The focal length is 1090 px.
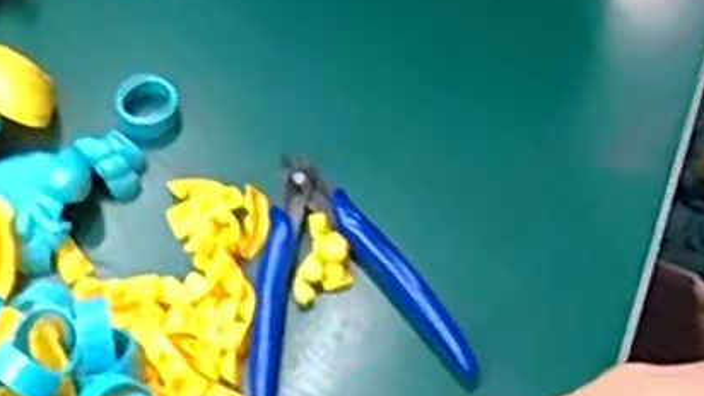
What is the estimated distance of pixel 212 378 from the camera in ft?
1.285

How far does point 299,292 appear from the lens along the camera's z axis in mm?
411

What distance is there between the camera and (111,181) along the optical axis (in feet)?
1.433

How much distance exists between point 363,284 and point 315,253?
22 mm

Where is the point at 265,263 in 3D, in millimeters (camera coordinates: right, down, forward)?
(-33, 25, 416)

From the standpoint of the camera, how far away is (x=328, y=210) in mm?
428

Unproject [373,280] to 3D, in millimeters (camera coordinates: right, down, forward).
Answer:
(8, 32, 419)

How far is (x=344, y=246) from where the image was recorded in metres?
0.416

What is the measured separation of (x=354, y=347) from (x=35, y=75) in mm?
180

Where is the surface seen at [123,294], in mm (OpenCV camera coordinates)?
(-86, 36, 408)

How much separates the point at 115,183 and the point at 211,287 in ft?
0.217

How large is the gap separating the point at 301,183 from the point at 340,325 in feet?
0.206

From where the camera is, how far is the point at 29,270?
0.418 metres

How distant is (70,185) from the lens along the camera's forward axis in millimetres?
418

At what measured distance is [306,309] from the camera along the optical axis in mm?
414

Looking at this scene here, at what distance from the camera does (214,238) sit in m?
0.423

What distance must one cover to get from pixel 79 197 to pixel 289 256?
0.084 metres

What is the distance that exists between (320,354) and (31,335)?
0.104m
